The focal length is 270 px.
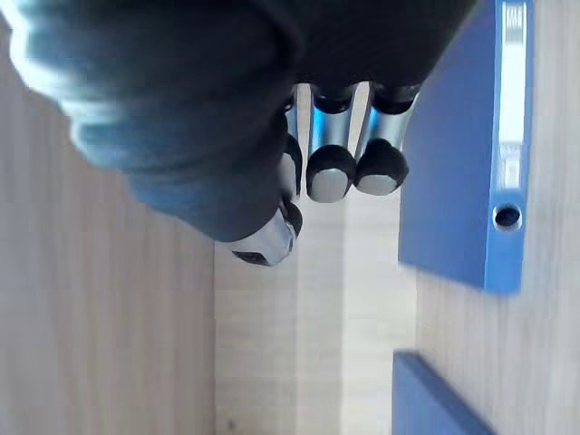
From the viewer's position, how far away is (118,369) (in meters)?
0.228

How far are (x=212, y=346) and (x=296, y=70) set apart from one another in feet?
1.537

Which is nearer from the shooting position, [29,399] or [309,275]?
[29,399]

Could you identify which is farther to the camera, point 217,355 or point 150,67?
point 217,355

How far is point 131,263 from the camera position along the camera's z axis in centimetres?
24.4

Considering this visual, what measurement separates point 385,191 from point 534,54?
254 mm

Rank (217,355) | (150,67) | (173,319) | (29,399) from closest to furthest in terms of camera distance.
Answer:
(150,67), (29,399), (173,319), (217,355)

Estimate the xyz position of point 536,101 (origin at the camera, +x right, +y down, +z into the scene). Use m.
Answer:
(0.225, -0.114, 0.237)

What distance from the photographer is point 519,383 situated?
10.41 inches

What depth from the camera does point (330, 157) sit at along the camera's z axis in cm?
11.2

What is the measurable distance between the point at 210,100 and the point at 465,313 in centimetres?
41.3

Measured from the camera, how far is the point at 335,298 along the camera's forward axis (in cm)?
49.5

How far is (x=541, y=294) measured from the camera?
0.241m

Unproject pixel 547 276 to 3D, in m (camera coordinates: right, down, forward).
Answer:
(0.232, 0.042, 0.234)

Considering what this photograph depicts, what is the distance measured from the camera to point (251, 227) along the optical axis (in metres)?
0.075

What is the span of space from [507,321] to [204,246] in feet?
1.255

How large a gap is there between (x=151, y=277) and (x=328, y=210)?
0.318 m

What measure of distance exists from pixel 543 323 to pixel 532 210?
101 mm

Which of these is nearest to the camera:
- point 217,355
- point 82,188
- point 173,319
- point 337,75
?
point 337,75

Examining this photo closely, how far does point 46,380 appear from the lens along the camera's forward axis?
16.6 centimetres

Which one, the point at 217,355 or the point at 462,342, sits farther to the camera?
the point at 217,355

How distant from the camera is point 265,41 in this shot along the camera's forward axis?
0.169 feet

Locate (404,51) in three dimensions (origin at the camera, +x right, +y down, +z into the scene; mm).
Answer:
(30, -43, 66)
